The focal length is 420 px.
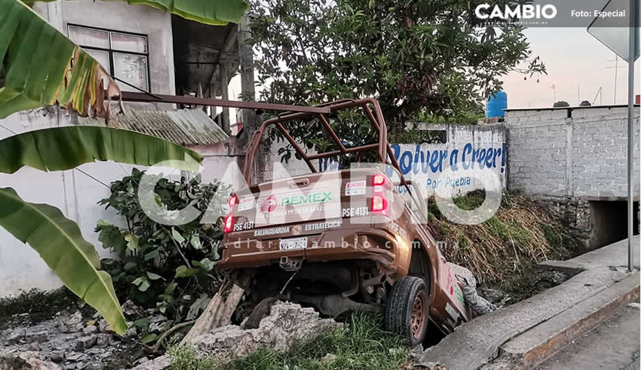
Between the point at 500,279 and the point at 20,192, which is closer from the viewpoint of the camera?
the point at 20,192

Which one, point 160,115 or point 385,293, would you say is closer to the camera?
point 385,293

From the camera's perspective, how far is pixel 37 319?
512cm

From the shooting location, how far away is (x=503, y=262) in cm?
799

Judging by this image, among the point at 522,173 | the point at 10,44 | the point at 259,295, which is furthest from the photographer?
the point at 522,173

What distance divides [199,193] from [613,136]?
366 inches

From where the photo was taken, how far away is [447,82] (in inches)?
233

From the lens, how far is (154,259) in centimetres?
576

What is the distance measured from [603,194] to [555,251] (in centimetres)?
203

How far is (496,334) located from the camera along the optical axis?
4.04 metres

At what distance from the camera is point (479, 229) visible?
8258 mm

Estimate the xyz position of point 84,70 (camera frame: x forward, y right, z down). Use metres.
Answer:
(2.05, -1.15, -0.56)

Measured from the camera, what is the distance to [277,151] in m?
6.97

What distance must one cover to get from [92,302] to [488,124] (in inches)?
413

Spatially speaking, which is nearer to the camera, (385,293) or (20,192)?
(385,293)

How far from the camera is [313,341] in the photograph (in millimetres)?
3453

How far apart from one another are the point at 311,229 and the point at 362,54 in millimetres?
3486

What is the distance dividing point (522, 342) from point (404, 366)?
1.27 metres

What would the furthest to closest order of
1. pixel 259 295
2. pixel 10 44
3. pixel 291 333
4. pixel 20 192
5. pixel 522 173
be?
1. pixel 522 173
2. pixel 20 192
3. pixel 259 295
4. pixel 291 333
5. pixel 10 44

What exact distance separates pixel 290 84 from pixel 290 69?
29 cm

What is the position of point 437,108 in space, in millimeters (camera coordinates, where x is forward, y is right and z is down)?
(6574, 1828, -1189)

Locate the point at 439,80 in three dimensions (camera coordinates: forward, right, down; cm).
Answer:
(603, 171, -149)

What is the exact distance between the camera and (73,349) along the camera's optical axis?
437cm
